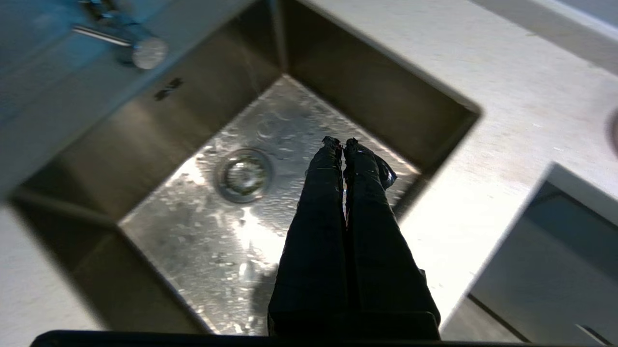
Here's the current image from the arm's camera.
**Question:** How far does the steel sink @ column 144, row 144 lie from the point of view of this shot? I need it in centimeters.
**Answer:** 52 centimeters

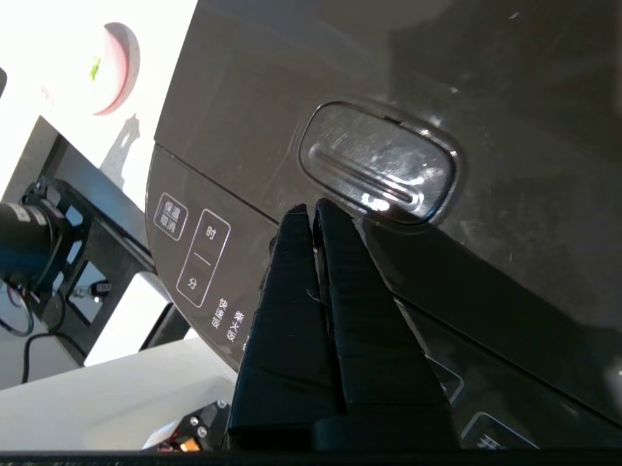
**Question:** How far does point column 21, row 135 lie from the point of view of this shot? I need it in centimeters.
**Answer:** 58 centimeters

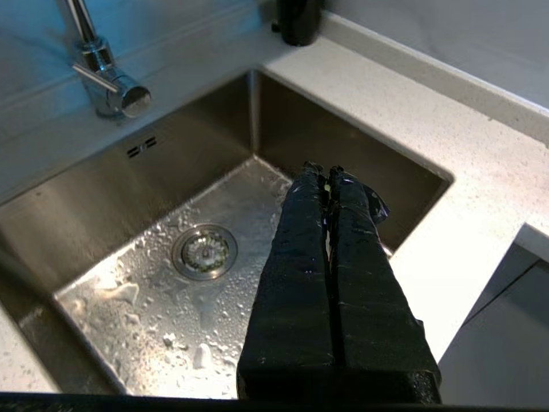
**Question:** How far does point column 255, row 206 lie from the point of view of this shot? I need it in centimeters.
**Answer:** 73 centimeters

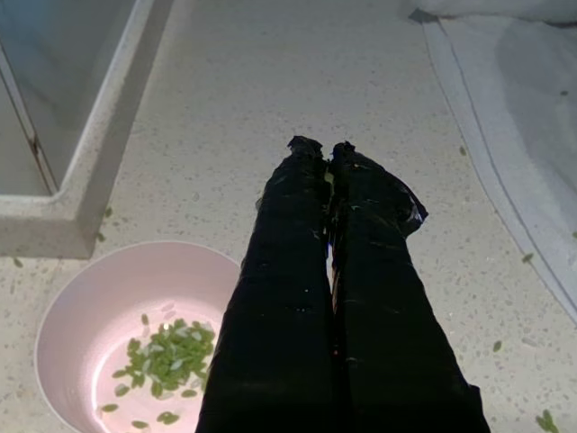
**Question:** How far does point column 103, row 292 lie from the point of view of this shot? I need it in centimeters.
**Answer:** 33 centimeters

